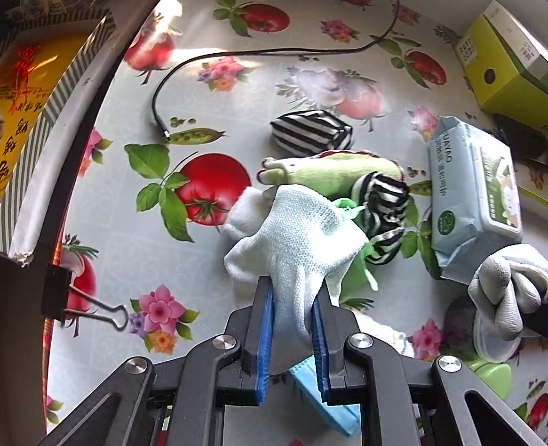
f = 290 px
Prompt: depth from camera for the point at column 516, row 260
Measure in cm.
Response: 11.1cm.

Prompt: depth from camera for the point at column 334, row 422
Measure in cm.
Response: 18.0cm.

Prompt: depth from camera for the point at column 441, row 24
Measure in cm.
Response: 37.5cm.

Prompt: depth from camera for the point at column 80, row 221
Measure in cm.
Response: 22.4cm.

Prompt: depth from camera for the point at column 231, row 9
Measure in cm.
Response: 30.6cm.

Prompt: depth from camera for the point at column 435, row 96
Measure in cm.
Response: 32.2cm.

